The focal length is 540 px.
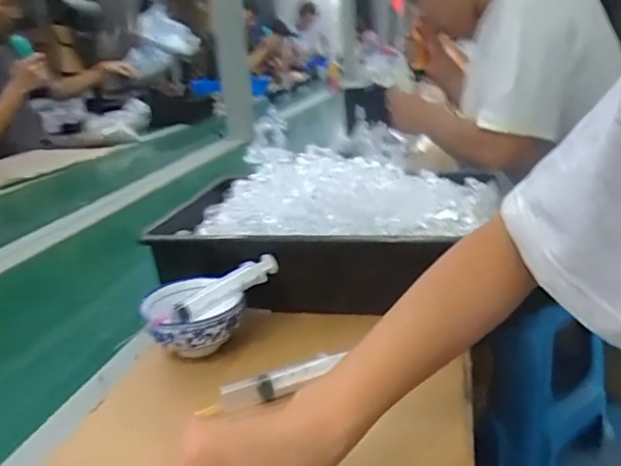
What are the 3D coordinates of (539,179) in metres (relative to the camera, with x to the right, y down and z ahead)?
(0.155, -0.036, 0.363)

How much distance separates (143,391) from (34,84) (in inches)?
76.23

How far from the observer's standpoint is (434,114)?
4.300ft

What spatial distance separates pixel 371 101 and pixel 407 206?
761 millimetres

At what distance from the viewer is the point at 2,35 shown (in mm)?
2269

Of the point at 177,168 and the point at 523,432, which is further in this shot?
the point at 177,168

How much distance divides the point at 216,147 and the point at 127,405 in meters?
1.16

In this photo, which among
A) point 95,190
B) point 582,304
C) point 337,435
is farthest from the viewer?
point 95,190

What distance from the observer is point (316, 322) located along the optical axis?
1.839 ft

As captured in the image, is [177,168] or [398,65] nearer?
[177,168]

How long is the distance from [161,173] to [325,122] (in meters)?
0.59

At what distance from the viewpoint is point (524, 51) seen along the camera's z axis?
0.85 meters

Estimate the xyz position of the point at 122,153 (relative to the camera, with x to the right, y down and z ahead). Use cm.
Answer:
(-64.4, -27.3, 184.3)

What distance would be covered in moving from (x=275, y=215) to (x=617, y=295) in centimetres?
34.3

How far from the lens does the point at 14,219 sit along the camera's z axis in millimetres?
1391

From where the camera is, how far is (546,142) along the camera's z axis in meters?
0.89

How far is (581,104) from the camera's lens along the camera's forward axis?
0.90 m

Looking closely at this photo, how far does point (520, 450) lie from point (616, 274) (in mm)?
943

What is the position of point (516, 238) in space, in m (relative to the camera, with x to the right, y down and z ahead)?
(0.140, 0.004, 0.365)

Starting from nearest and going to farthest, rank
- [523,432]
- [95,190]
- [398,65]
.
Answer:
1. [523,432]
2. [95,190]
3. [398,65]

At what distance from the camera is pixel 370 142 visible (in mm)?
1192

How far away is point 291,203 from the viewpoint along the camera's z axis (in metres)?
0.57

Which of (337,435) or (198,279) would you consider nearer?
(337,435)
